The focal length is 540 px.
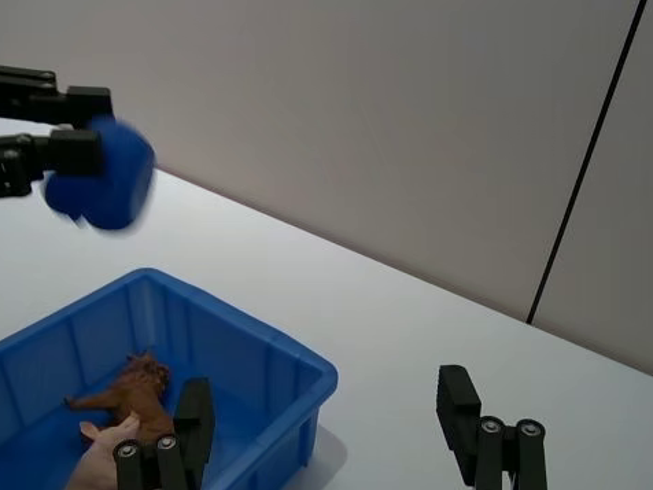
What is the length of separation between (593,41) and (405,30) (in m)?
0.148

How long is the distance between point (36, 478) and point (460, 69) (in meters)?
0.426

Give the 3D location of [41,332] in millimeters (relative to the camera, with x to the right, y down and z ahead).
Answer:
(-180, 56, 334)

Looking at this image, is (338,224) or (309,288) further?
(338,224)

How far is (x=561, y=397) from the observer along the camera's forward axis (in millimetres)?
420

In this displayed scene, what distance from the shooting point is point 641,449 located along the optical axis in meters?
0.383

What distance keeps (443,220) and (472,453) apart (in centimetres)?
38.2

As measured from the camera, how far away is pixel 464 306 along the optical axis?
0.511m

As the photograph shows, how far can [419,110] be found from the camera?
0.484m

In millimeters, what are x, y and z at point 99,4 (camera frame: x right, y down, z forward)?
(-281, -297, 658)

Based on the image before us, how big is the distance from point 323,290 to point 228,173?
0.721ft

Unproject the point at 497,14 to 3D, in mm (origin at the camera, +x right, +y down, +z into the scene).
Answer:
(130, -176, 417)

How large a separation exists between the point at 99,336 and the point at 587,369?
15.19 inches

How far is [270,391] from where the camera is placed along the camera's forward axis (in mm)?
361

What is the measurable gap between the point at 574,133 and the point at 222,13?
36.6 cm

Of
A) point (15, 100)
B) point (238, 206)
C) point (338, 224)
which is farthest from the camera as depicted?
point (238, 206)

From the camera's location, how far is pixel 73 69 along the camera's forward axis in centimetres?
73.9

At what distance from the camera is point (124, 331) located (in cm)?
39.4

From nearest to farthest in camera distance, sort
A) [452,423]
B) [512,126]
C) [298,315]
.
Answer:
1. [452,423]
2. [512,126]
3. [298,315]

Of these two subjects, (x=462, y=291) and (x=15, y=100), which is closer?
(x=15, y=100)

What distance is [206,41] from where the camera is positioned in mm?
589

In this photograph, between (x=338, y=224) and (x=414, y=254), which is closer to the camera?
(x=414, y=254)

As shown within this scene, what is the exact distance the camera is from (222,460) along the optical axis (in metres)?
0.345
